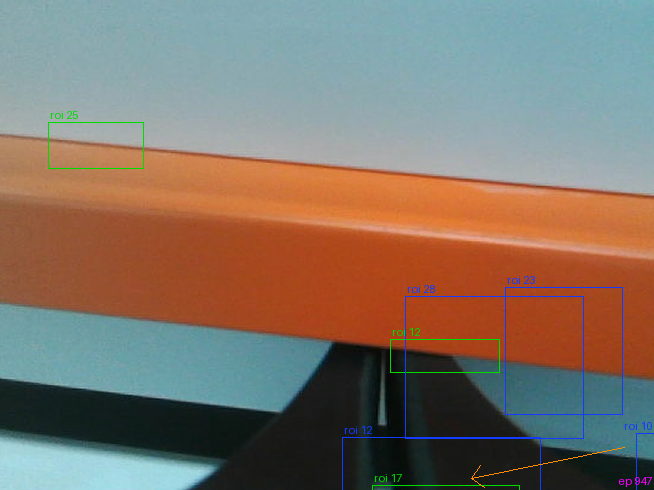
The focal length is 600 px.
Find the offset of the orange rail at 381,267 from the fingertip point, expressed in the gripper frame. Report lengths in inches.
0.0 inches to the left, 0.9 inches up, 0.4 inches back
